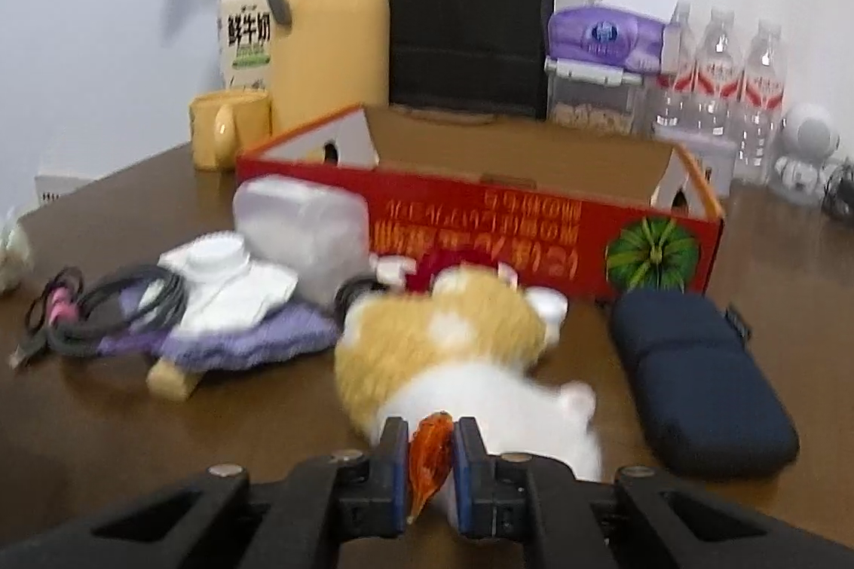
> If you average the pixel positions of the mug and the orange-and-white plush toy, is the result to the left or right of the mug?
Right.
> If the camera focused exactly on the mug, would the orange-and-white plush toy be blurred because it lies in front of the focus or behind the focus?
In front of the focus.
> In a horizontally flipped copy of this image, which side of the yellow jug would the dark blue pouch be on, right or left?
Left.
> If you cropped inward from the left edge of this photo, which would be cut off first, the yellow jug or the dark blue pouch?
The yellow jug.
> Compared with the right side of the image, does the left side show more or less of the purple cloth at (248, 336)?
More.
